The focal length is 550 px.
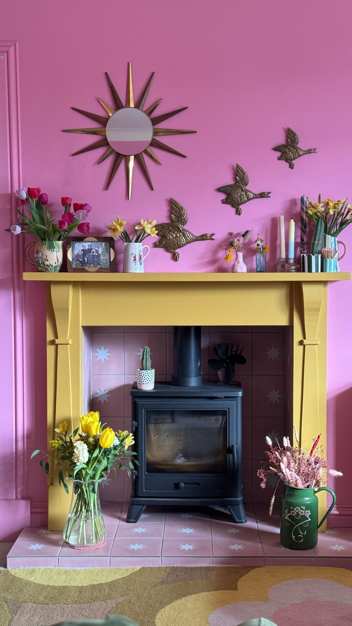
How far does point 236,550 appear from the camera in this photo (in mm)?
2291

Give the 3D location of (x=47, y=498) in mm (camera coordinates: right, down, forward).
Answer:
(-605, 875, 2576)

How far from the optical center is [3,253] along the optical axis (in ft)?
8.31

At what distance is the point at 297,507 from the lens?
2312 mm

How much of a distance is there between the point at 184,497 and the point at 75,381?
0.75 m

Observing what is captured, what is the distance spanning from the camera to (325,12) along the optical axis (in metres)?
2.47

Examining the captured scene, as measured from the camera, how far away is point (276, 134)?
2.51 m

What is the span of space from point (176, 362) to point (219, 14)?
5.28 feet

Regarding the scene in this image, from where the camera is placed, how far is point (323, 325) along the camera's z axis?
2494 millimetres

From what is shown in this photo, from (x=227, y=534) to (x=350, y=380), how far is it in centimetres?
90

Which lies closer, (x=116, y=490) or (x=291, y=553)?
(x=291, y=553)

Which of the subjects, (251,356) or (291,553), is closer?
(291,553)

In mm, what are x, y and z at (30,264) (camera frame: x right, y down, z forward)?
(-676, -224, 2545)

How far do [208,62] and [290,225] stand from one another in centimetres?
83

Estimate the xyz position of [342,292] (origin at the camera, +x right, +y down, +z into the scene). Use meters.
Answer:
(0.78, -0.10, 2.56)

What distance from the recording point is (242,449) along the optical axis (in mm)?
2787

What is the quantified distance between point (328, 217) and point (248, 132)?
1.77ft

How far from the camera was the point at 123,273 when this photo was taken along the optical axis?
2396 millimetres

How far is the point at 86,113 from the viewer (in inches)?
98.2

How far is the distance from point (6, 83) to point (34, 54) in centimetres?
18
